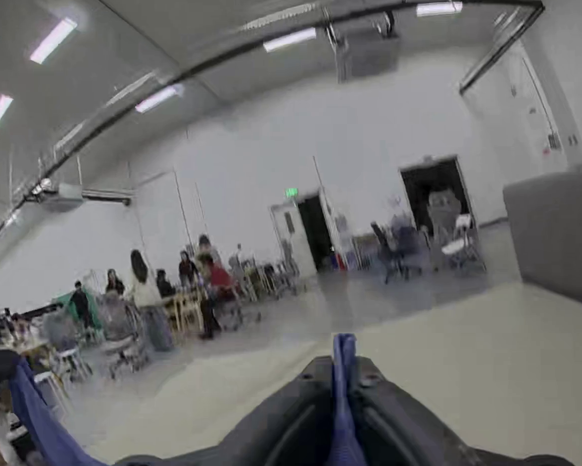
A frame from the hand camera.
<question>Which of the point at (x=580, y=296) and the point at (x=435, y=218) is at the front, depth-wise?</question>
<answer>point at (x=580, y=296)</answer>
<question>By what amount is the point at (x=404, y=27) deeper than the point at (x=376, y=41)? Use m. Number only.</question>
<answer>2.04</answer>
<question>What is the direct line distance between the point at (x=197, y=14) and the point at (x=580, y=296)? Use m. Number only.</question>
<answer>6.07</answer>
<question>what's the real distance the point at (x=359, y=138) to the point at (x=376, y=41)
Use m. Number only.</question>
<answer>3.76</answer>
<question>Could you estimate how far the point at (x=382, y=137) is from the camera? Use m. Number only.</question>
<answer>6.78</answer>
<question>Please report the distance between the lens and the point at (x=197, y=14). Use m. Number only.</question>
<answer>4.03</answer>
